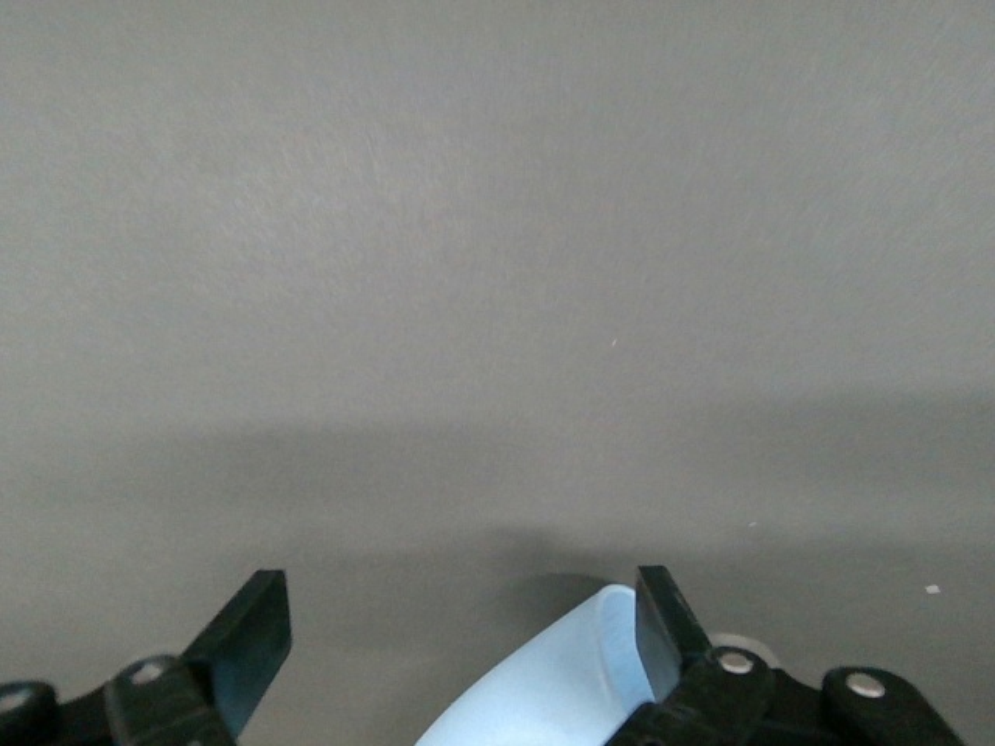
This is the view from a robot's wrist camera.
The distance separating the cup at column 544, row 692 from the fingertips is 0.044 meters.
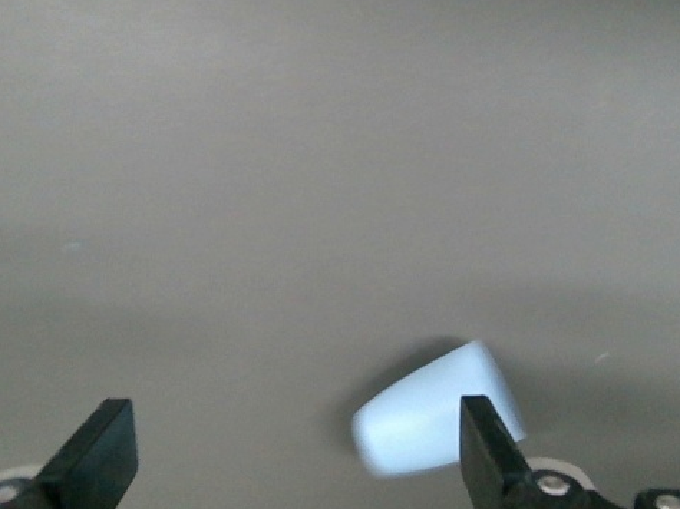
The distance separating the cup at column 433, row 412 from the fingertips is 0.285 meters.
